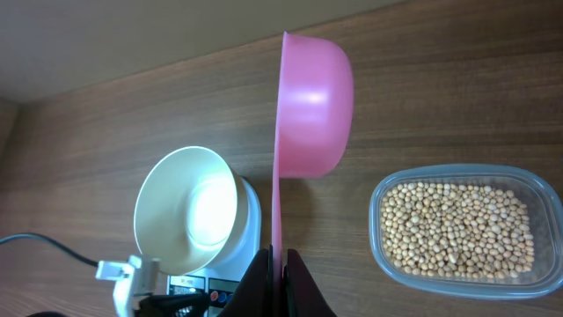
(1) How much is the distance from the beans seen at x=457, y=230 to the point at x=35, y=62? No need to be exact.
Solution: 0.87m
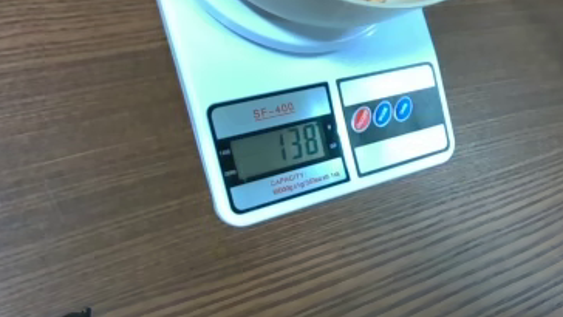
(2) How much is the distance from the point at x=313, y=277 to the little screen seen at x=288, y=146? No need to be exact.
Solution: 0.07m
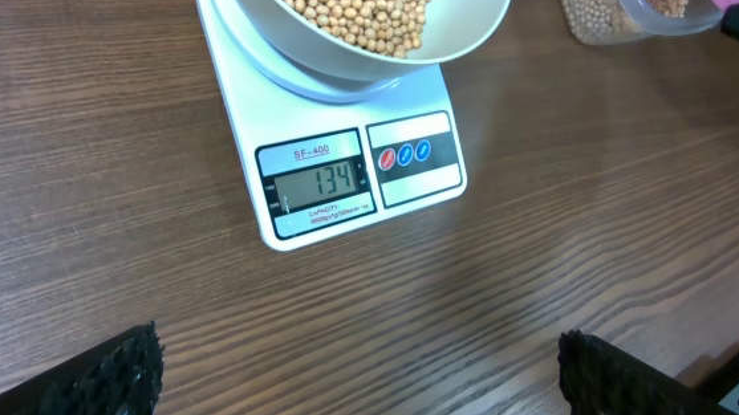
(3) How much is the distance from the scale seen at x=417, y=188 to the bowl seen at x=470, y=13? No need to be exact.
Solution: 0.11m
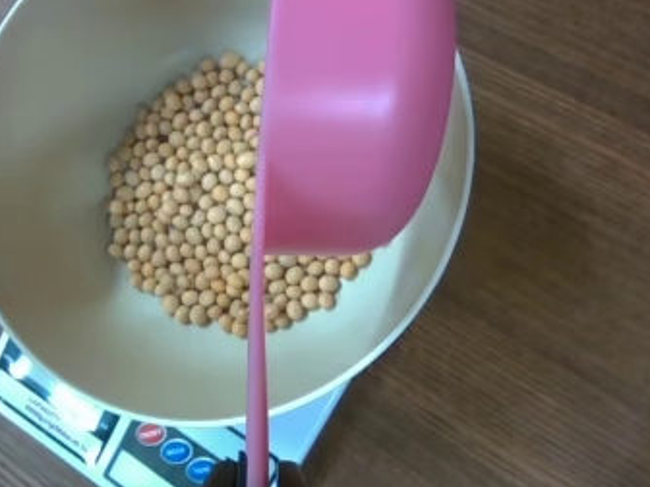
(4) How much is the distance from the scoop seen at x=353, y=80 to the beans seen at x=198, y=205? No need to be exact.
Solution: 0.15m
